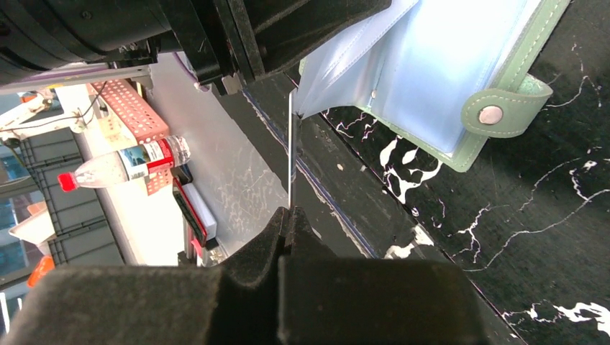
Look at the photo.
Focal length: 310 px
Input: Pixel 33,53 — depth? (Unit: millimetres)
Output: About 111 mm.
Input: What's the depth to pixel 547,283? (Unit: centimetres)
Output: About 17.2 cm.
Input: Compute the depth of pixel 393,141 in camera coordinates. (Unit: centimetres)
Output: About 22.5 cm.
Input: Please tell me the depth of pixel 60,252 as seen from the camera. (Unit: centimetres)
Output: About 193.7 cm.
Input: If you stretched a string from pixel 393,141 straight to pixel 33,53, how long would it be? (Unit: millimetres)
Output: About 198 mm.
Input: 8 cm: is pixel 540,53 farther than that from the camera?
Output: Yep.
